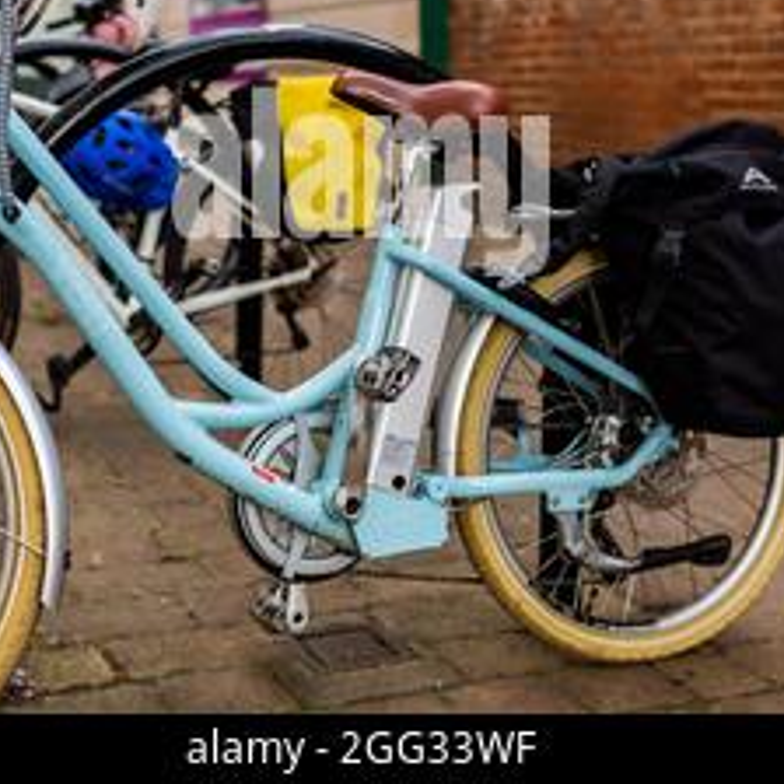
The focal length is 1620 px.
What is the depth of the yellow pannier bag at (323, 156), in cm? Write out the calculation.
Opposite edges: (326, 74), (336, 236)
True size ≈ 31.3 cm
Apparent size = √((336 - 326)² + (236 - 74)²) = 162 px
Distance from the camera = focal length · true size / apparent size = 1620 · 31.3 / 162 = 313.0 cm
